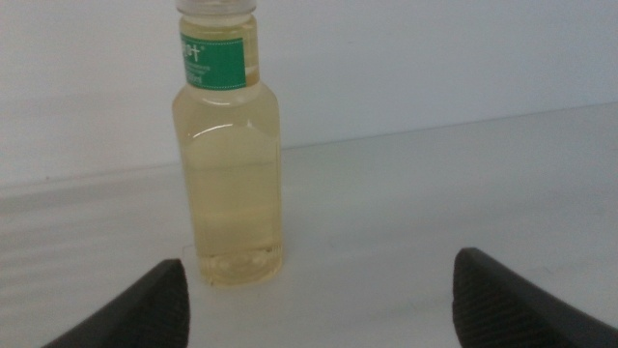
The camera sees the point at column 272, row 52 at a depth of 41.2 cm.
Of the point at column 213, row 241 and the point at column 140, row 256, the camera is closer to the point at column 213, row 241.
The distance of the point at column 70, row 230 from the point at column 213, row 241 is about 16.1 cm.
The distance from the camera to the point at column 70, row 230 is 38.1 cm.
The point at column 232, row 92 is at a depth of 24.2 cm.
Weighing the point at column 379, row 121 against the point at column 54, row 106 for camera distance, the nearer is the point at column 54, row 106.
